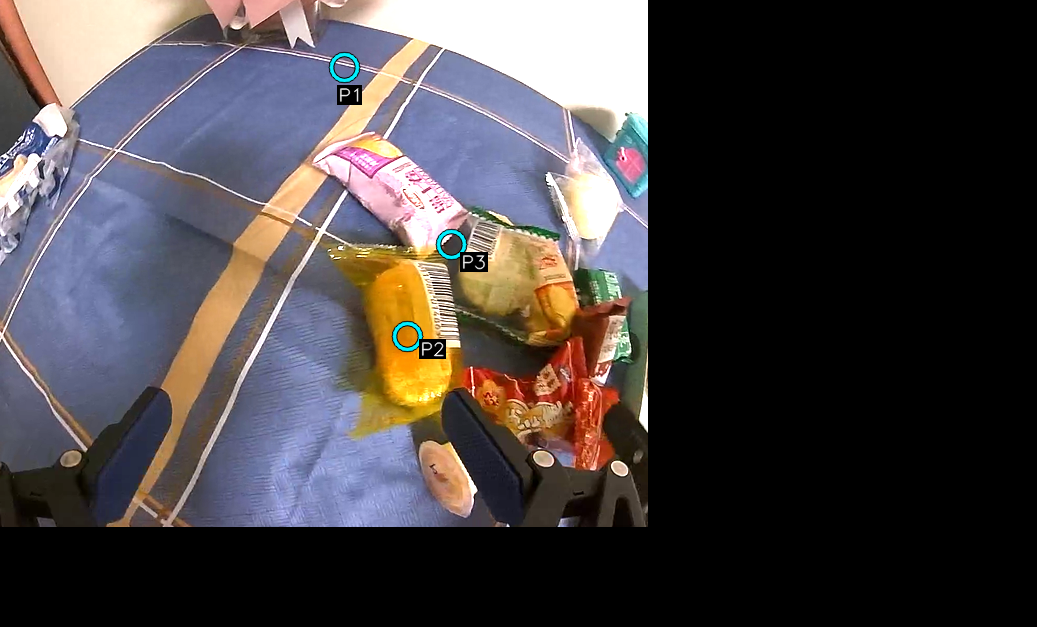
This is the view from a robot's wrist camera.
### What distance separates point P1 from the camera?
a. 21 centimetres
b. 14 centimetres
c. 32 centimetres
c.

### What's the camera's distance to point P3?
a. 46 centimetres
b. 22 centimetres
b.

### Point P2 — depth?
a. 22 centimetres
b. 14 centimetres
b.

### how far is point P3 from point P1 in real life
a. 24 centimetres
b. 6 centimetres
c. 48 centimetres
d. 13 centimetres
a.

